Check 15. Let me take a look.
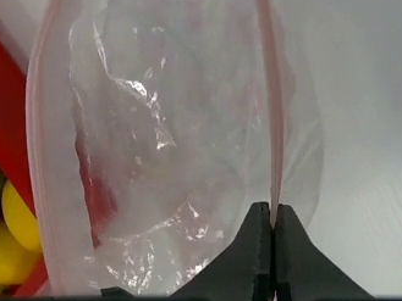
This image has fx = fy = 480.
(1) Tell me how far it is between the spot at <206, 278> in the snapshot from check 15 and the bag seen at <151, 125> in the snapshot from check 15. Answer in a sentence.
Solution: The 3D distance between the spot at <206, 278> in the snapshot from check 15 and the bag seen at <151, 125> in the snapshot from check 15 comes to 27.3 centimeters.
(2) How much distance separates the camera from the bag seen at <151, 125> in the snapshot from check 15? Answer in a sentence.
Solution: The camera sees the bag seen at <151, 125> in the snapshot from check 15 at a depth of 35.7 centimeters.
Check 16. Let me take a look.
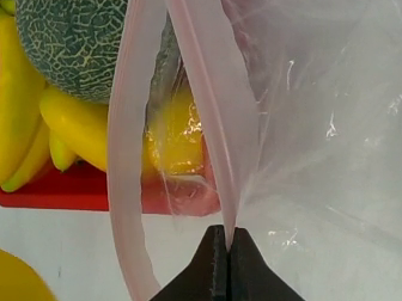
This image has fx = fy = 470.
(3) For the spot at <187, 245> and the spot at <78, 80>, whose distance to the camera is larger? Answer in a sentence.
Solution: Of the two, the spot at <187, 245> and the spot at <78, 80>, the farther is the spot at <187, 245>.
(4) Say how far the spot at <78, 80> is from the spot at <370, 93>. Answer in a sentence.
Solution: Going straight from the spot at <78, 80> to the spot at <370, 93> covers 19.2 centimeters.
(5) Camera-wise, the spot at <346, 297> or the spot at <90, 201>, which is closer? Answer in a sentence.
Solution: Weighing the spot at <346, 297> against the spot at <90, 201> for camera distance, the nearer is the spot at <346, 297>.
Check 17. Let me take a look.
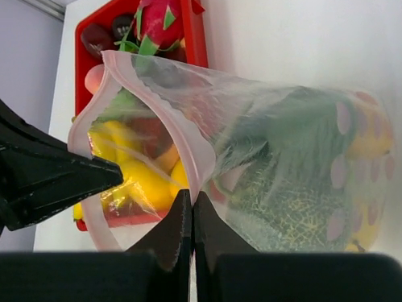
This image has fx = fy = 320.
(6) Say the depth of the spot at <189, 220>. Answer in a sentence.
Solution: The distance between the lens and the spot at <189, 220> is 10.7 centimeters.
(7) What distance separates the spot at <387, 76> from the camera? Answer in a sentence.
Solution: Measured from the camera, the spot at <387, 76> is 39.7 centimeters away.
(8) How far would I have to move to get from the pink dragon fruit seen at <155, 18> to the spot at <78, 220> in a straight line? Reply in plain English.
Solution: Straight-line distance, the pink dragon fruit seen at <155, 18> to the spot at <78, 220>: 37.3 centimeters.
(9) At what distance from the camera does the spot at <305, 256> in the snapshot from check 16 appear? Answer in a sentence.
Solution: The spot at <305, 256> in the snapshot from check 16 has a depth from the camera of 35.2 centimeters.
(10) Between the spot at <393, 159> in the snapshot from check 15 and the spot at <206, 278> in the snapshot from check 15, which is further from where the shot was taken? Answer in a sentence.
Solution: Of the spot at <206, 278> in the snapshot from check 15 and the spot at <393, 159> in the snapshot from check 15, the one sitting further away is the spot at <393, 159> in the snapshot from check 15.
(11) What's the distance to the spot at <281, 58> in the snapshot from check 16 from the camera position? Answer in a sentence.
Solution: The z-distance from the camera to the spot at <281, 58> in the snapshot from check 16 is 34.6 centimeters.
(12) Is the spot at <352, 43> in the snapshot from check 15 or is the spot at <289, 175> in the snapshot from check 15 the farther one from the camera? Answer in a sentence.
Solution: Comparing the spot at <352, 43> in the snapshot from check 15 with the spot at <289, 175> in the snapshot from check 15, the object at greater depth is the spot at <289, 175> in the snapshot from check 15.
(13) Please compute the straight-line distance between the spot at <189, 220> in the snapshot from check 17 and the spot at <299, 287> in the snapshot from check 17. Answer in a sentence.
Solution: A straight line from the spot at <189, 220> in the snapshot from check 17 to the spot at <299, 287> in the snapshot from check 17 would be 7.7 centimeters long.
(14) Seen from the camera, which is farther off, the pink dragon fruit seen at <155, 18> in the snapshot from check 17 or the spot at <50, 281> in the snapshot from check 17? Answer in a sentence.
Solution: Looking at the pink dragon fruit seen at <155, 18> in the snapshot from check 17 and the spot at <50, 281> in the snapshot from check 17, the one further back is the pink dragon fruit seen at <155, 18> in the snapshot from check 17.
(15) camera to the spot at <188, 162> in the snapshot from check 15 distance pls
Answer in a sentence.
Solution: The distance between the camera and the spot at <188, 162> in the snapshot from check 15 comes out to 35.2 centimeters.
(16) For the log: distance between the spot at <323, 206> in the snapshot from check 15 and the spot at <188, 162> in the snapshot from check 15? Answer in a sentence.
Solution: The straight-line distance between the spot at <323, 206> in the snapshot from check 15 and the spot at <188, 162> in the snapshot from check 15 is 10.2 centimeters.
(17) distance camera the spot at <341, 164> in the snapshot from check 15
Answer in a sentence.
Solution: The estimated depth of the spot at <341, 164> in the snapshot from check 15 from the camera is 30.1 centimeters.
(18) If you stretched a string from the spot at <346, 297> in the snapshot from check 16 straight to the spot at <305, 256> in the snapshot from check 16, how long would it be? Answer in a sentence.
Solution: The spot at <305, 256> in the snapshot from check 16 lies at a distance from the spot at <346, 297> in the snapshot from check 16 of about 4.2 centimeters.
